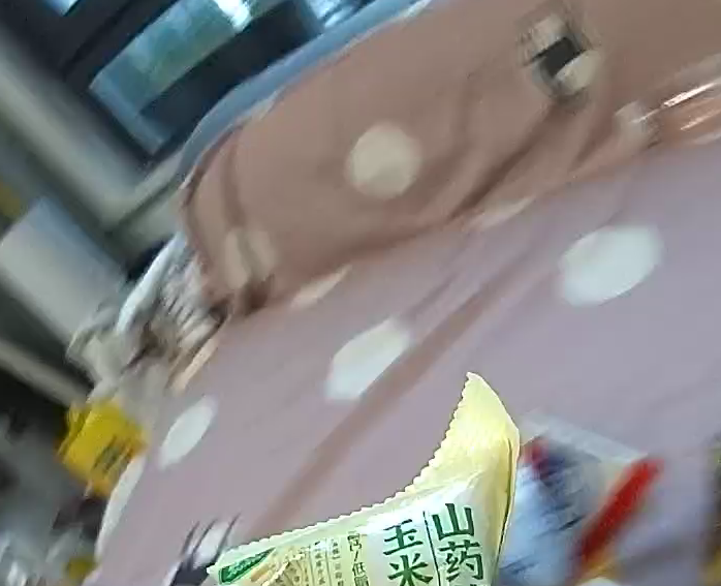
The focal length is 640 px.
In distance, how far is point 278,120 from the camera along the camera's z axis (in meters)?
0.66

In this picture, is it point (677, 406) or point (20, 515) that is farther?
point (20, 515)

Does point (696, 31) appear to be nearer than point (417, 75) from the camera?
Yes

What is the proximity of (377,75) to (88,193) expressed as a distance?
3.125ft

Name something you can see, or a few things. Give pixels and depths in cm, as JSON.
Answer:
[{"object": "yellow box", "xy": [104, 439], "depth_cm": 95.5}, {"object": "yellow snack packet", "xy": [450, 563], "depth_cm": 10.7}]

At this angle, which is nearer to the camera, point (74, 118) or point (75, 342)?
point (75, 342)

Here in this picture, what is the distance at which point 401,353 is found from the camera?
0.46m

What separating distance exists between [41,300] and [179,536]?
0.85 meters

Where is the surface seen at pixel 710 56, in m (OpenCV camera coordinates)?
(0.295, -0.223, 0.470)

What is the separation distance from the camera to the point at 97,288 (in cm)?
116.5

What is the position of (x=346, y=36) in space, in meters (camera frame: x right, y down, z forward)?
(-0.015, -0.283, 0.660)

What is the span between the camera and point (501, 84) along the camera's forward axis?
56.4cm

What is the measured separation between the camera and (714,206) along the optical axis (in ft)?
1.27

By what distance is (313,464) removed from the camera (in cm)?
42.5

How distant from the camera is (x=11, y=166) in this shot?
4.000 feet

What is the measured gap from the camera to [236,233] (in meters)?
0.71

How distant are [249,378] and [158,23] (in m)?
1.03

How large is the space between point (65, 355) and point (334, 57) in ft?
3.51
